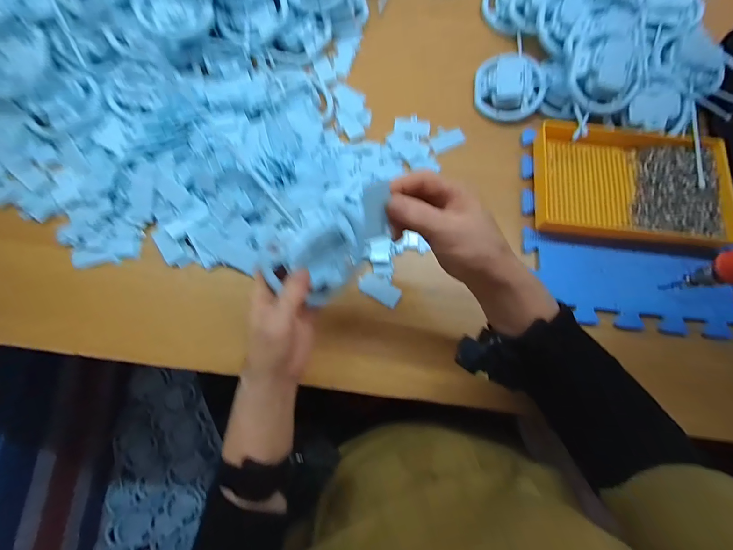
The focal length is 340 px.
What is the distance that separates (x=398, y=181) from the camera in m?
0.273

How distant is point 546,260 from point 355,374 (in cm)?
29.1

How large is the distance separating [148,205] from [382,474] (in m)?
0.438

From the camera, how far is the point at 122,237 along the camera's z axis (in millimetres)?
440

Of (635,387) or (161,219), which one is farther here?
(161,219)

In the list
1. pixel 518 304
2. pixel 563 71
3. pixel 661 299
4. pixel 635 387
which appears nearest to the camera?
pixel 518 304

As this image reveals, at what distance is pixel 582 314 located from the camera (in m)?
0.432

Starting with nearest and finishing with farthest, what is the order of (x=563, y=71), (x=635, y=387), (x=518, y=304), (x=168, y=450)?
(x=518, y=304), (x=635, y=387), (x=563, y=71), (x=168, y=450)

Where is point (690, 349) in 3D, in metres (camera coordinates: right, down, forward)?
(0.409, 0.093, 0.427)

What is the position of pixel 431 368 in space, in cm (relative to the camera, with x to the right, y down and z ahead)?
(7.8, 11.2, 40.4)

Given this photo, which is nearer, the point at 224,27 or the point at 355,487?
the point at 355,487

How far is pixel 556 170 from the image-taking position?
471 mm

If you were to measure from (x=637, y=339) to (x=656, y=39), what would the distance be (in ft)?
1.482

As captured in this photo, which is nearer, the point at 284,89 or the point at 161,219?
the point at 161,219

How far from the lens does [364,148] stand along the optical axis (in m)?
0.485

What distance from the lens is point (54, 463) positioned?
2.759 ft

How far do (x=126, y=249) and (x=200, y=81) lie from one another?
26.8 cm

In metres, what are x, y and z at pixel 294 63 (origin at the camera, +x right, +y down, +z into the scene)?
(-0.112, -0.329, 0.526)

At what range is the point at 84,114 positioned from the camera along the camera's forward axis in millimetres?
465

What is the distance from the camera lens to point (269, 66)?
525mm

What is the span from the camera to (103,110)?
0.474 metres

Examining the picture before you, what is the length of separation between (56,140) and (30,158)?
4.3cm

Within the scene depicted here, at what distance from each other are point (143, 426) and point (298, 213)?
3.317ft
